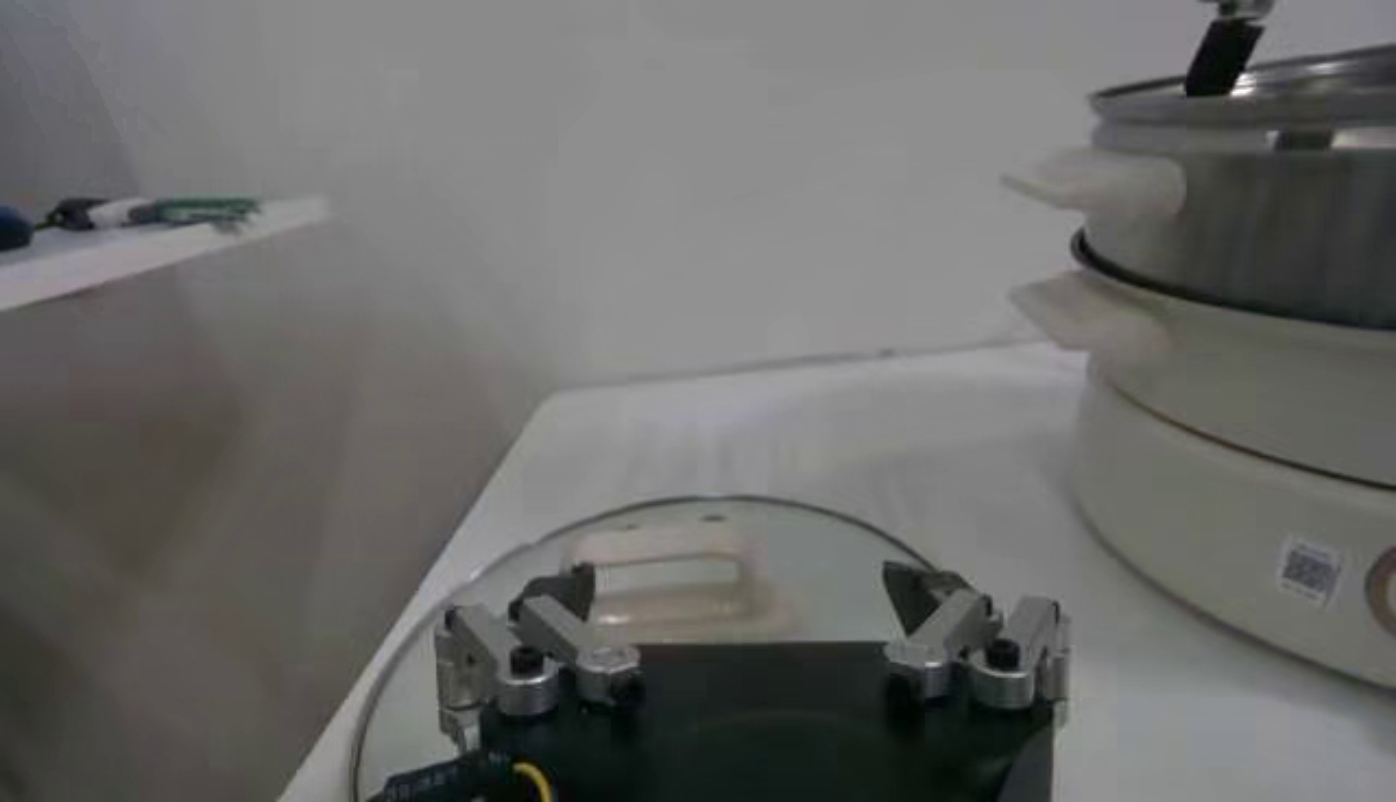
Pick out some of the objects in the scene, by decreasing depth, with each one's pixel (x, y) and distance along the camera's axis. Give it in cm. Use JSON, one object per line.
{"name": "glass pot lid", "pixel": [725, 569], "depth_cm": 33.6}
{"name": "white shelf", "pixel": [55, 264], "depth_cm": 33.0}
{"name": "glass pot lid", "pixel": [1152, 114], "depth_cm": 27.8}
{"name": "white electric cooker", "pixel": [1231, 297], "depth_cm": 26.3}
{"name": "metal steamer pot", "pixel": [1274, 195], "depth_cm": 23.9}

